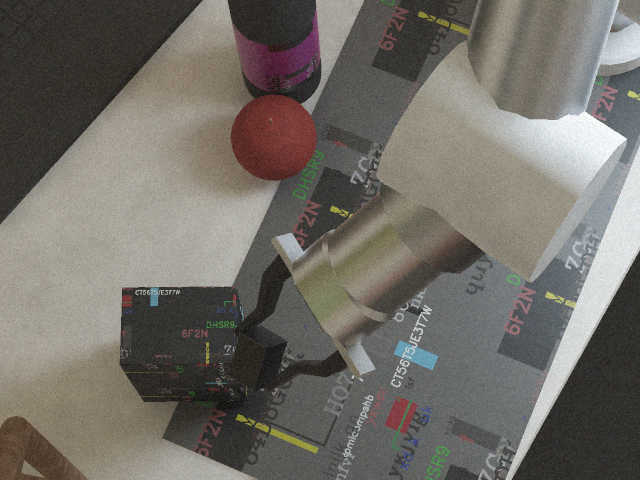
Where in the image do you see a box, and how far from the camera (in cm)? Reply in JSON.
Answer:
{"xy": [181, 342], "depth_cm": 139.0}

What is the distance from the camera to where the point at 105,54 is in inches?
63.83

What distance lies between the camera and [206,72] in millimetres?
1625

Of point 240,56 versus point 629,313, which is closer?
point 240,56

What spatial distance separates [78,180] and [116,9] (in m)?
0.174

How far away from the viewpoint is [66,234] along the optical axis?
1582mm

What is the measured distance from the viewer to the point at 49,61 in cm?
162.1

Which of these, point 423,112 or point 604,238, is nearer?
point 423,112

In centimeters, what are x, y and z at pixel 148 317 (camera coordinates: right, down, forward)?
(-14.2, 6.4, 139.7)

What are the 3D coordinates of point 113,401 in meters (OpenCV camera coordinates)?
(-0.188, 0.147, 1.533)

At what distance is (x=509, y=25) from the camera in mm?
1030

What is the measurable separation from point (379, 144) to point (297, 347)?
0.211 meters

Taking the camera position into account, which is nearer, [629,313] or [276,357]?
[276,357]

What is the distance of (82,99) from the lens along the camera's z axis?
5.277 ft

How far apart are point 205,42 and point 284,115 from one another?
0.498 ft

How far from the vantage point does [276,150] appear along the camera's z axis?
1526 mm

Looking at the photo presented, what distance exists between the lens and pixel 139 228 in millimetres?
1581

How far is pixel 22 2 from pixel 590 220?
0.585m
